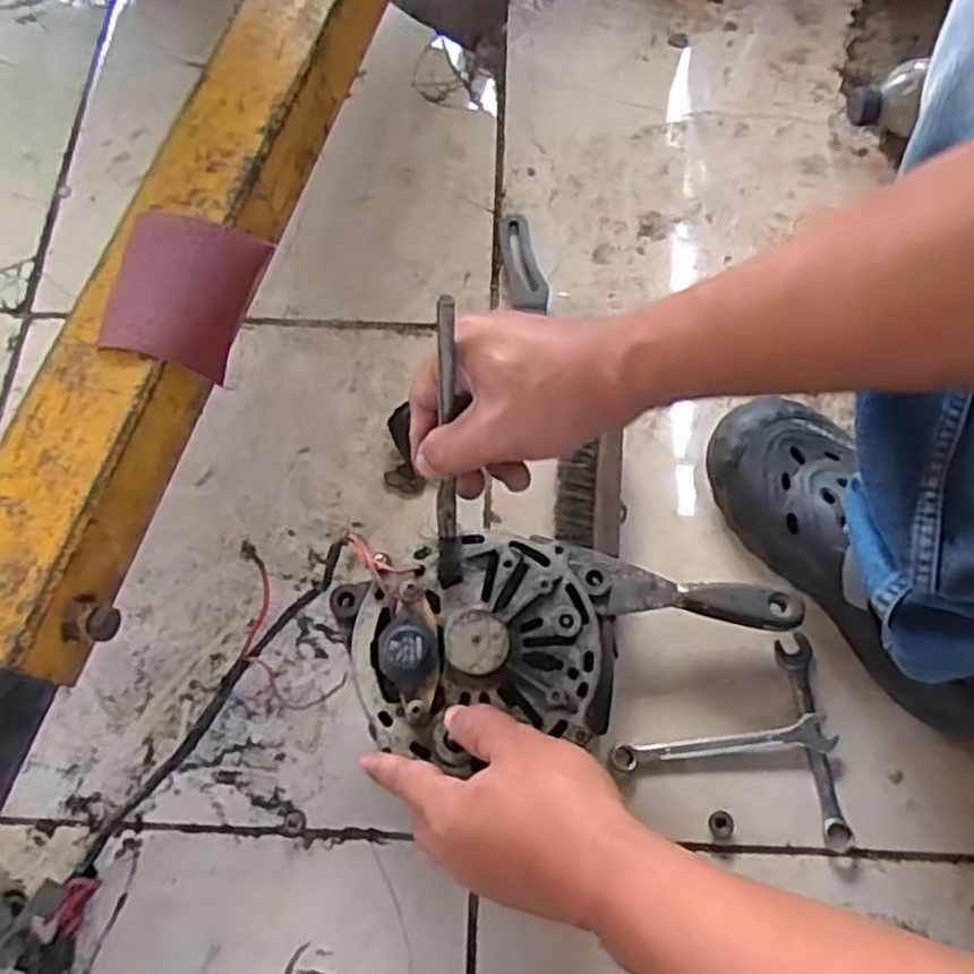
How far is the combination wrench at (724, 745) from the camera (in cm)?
55.8
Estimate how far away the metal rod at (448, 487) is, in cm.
40.0
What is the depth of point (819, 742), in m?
0.56
